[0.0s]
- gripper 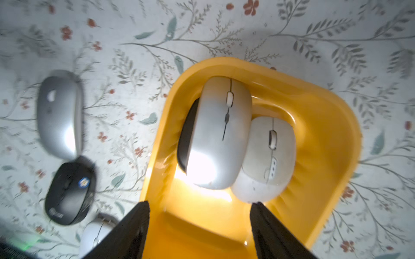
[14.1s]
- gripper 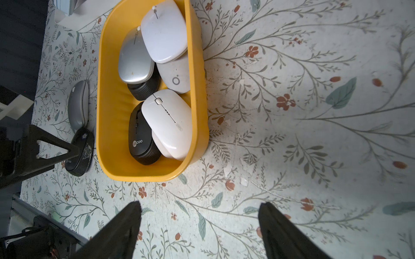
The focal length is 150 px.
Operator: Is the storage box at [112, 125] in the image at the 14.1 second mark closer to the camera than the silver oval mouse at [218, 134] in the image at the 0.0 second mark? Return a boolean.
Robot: false
